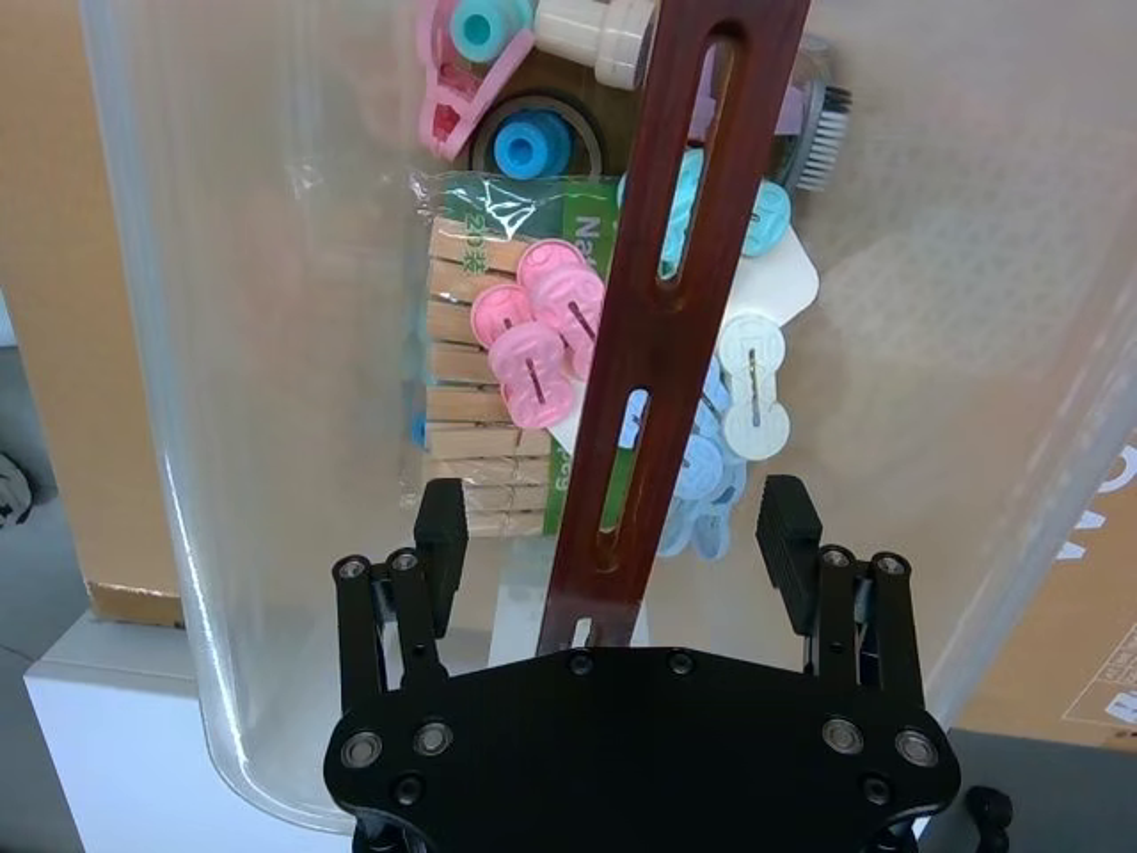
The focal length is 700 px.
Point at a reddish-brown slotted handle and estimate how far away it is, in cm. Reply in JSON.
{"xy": [688, 267], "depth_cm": 10.2}
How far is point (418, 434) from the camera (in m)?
0.278
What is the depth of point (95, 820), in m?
0.436
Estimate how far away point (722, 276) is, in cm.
10.1
